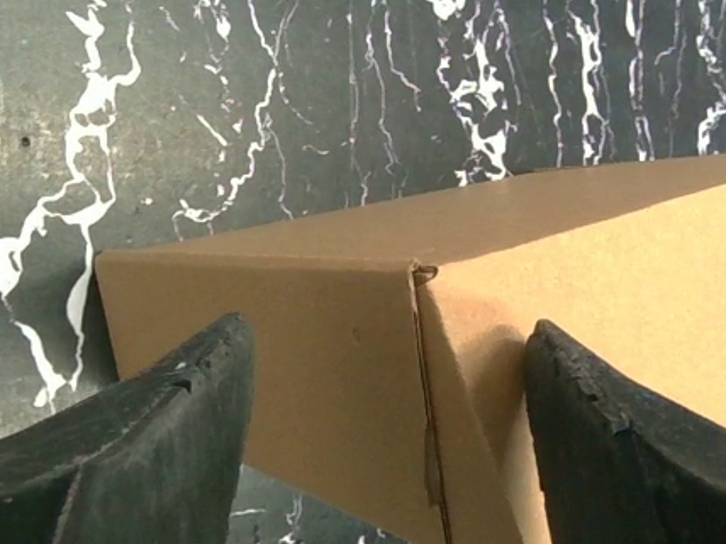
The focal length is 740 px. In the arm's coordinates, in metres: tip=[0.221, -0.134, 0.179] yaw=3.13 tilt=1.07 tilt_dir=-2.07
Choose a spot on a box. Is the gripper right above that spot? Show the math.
Box: at (696, 261)
Spot straight below the gripper: (383, 326)
Error right in the image: about 0.091 m
Error up in the image: about 0.012 m
Image right, in the arm's axes = (cos(yaw), sin(yaw)) = (cos(3.13), sin(3.13)) = (-1.000, 0.012)
Image up, in the arm's axes = (-sin(yaw), cos(yaw)) = (-0.012, -1.000)
Move = error right * image right + error up * image up = 0.091 * (-1.000, 0.012) + 0.012 * (-0.012, -1.000) = (-0.091, -0.011) m
New position = tip + move = (0.221, -0.134) + (-0.091, -0.011) = (0.130, -0.145) m
Length of the move = sqrt((-0.091)^2 + (-0.011)^2) = 0.092 m
Lined up (within 0.02 m)? 0.092 >= 0.02, so no
